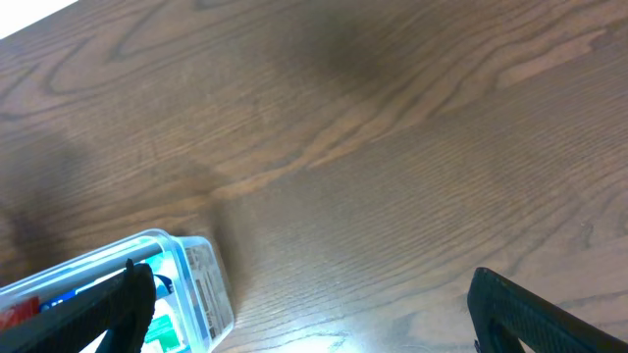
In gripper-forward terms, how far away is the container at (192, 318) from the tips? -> about 0.131 m
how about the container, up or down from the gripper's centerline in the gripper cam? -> down
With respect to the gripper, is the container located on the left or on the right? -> left
